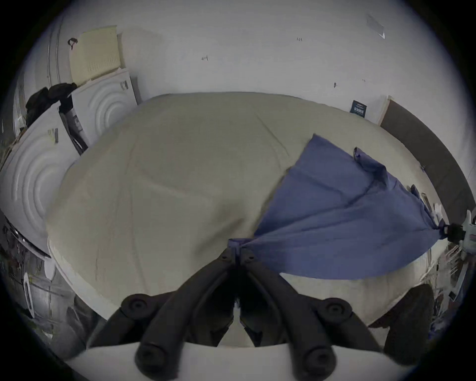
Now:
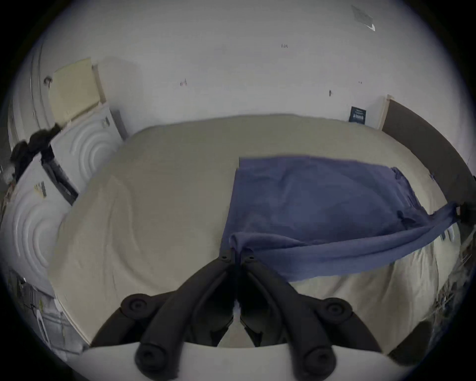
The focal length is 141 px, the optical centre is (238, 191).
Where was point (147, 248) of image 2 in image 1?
[176, 161]
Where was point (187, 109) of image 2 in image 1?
[203, 82]
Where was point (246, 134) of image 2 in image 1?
[259, 103]
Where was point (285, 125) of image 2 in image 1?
[293, 103]
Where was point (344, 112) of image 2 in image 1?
[346, 104]
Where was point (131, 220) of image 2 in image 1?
[157, 146]
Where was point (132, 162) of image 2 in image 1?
[153, 114]
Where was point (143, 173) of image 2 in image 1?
[167, 119]
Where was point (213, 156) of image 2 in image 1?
[233, 112]
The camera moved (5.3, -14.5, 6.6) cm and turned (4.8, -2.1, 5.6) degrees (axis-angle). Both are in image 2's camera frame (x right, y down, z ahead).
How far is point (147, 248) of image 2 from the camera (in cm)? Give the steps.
Same point in image 1: (176, 161)
Lens distortion: too large to triangulate
Depth by eye ≈ 23.3 cm
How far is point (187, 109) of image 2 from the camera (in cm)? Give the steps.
Same point in image 1: (203, 82)
Lens distortion: too large to triangulate
Depth by eye ≈ 82.3 cm
